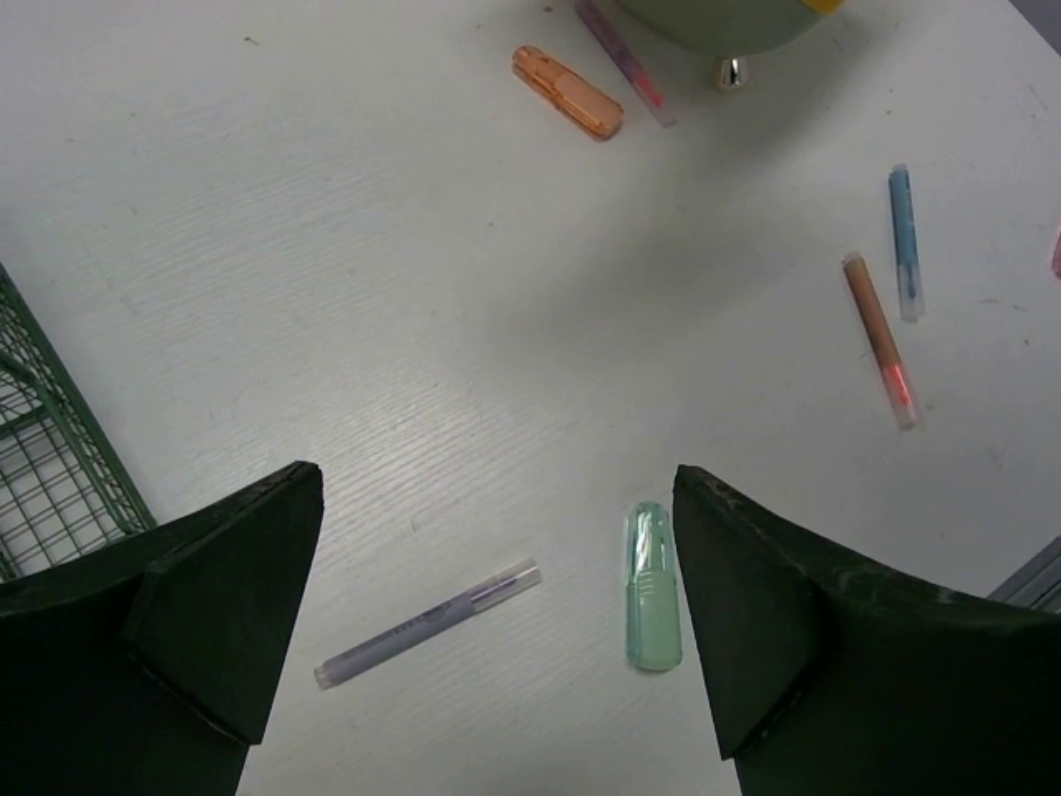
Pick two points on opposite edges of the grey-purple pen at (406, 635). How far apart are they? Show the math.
Actual size ~ 12.0 cm
Edges: (316, 681), (537, 570)
Size in the image = sqrt((537 - 316)**2 + (681 - 570)**2) = 247 px
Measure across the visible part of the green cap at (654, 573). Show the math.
Actual size ~ 8.7 cm
Edges: (654, 503), (654, 672)
Size in the image = 672 - 503 = 169 px
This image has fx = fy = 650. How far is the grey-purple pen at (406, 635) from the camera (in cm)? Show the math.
Distance from the camera = focal length * actual size / size in the image = 650 * 12.0 / 247 = 31.6 cm
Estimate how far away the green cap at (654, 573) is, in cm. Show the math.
Distance from the camera = focal length * actual size / size in the image = 650 * 8.7 / 169 = 33.5 cm
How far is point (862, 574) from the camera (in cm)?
8.3
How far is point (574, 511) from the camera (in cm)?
35.5
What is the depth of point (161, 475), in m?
0.327
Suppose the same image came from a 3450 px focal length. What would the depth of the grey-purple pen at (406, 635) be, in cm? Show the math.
Distance from the camera = focal length * actual size / size in the image = 3450 * 12.0 / 247 = 167.6 cm
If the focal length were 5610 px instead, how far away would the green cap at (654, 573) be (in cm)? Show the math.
Distance from the camera = focal length * actual size / size in the image = 5610 * 8.7 / 169 = 288.8 cm
